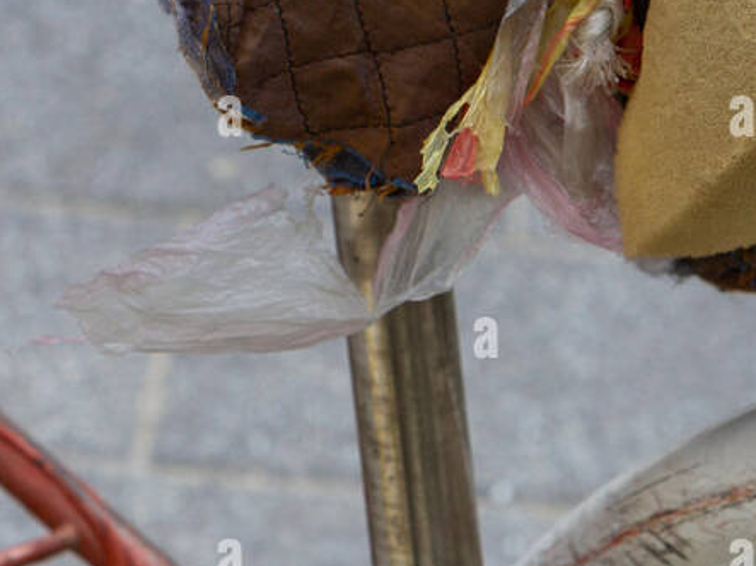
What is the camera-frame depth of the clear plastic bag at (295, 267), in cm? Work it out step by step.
Opposite edges: (82, 287), (468, 264)
Actual span across the view: about 9.0 cm
Apparent span = sqrt((468 - 82)^2 + (287 - 264)^2) = 387 px
Focal length: about 5260 px
Distance = focal length * actual span / apparent span = 5260 * 9.0 / 387 = 122.3 cm
